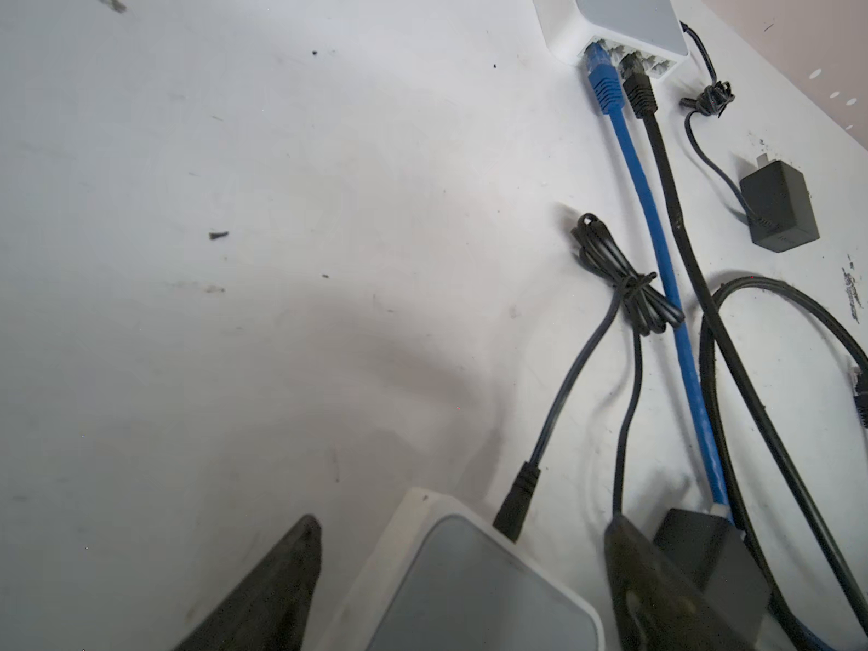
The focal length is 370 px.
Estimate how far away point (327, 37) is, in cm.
13.9
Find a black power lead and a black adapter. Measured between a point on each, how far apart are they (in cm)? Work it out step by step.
Black power lead: pixel (645, 304), depth ≈ 16.6 cm
Black adapter: pixel (783, 227), depth ≈ 23.8 cm
Offset across the image ≈ 13.5 cm
Depth offset = 23.8 − 16.6 = 7.2 cm
Straight-line distance = √(offset across the image² + depth offset²) = √(13.5² + 7.2²) = 15.3 cm
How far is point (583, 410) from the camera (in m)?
0.152
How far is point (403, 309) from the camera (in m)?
0.127
